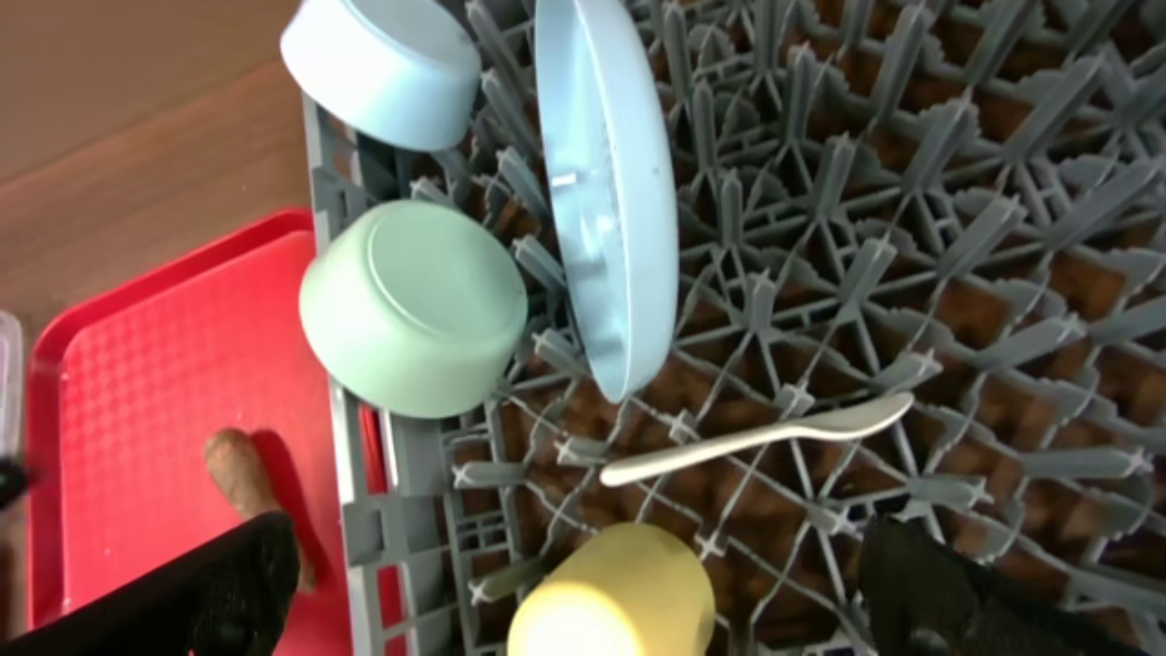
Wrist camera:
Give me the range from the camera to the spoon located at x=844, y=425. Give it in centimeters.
Roughly 28.5 centimetres from the viewpoint.
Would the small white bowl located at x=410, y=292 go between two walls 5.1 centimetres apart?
nope
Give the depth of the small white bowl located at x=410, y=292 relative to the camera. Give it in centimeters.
Close to 27.6 centimetres.
